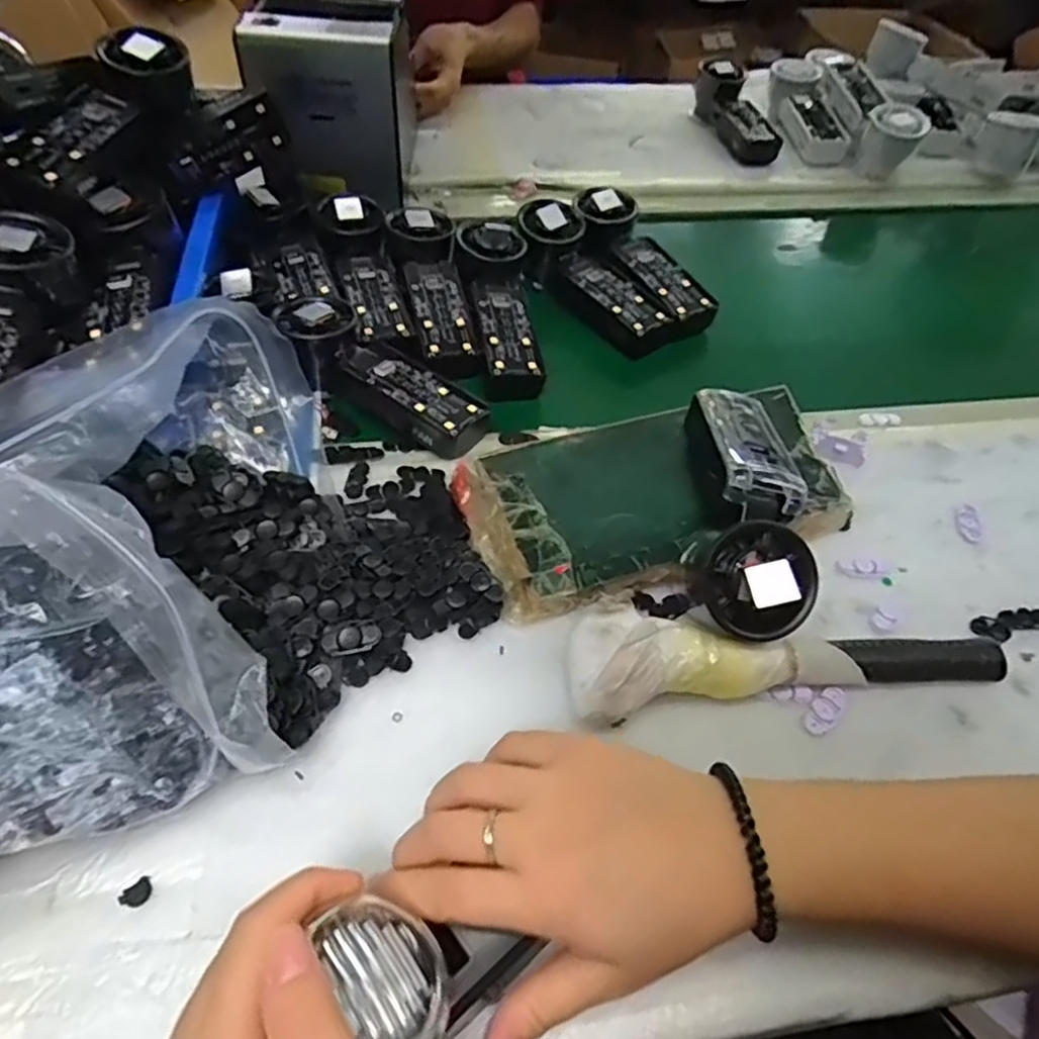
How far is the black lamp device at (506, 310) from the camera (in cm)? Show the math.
Edge pixels: (487, 219), (513, 400)
Actual size ≈ 14.0 cm
Size in pixels = √((513 - 487)² + (400 - 219)²) = 183 px
Focal length ≈ 680 px
Distance from the camera = focal length · actual size / size in pixels = 680 · 14.0 / 183 = 52.0 cm
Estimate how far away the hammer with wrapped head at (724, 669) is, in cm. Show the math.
Edge pixels: (567, 664), (1006, 664)
Actual size ≈ 22.4 cm
Size in pixels = 1006 - 567 = 439 px
Distance from the camera = focal length · actual size / size in pixels = 680 · 22.4 / 439 = 34.7 cm
